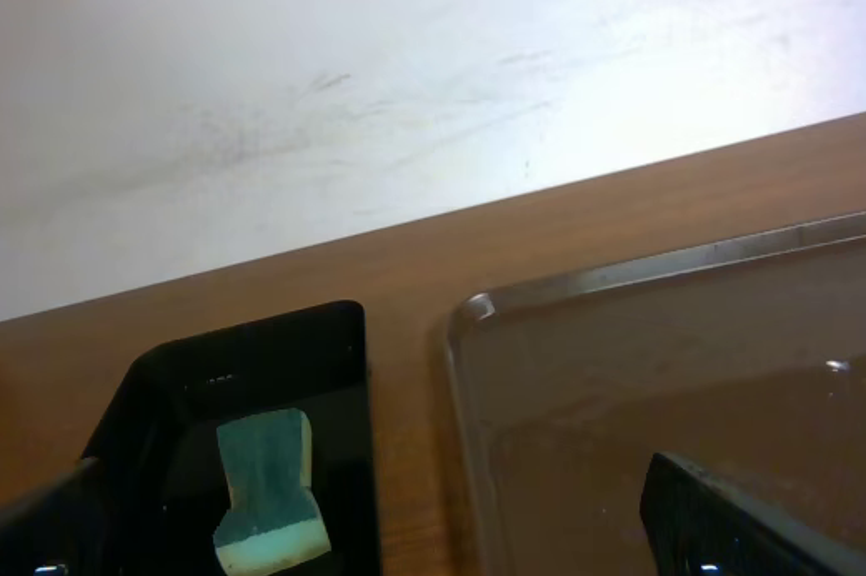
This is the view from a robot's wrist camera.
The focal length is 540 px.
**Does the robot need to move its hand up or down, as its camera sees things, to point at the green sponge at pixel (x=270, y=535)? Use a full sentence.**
For the fingers to point right at the green sponge at pixel (x=270, y=535), the wrist-cam view says move down.

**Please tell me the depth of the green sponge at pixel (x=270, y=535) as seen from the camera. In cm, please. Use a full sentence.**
From the lens, the green sponge at pixel (x=270, y=535) is about 26.4 centimeters away.

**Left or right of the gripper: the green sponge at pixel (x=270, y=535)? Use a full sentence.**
To reach the green sponge at pixel (x=270, y=535), the hand has to go left.

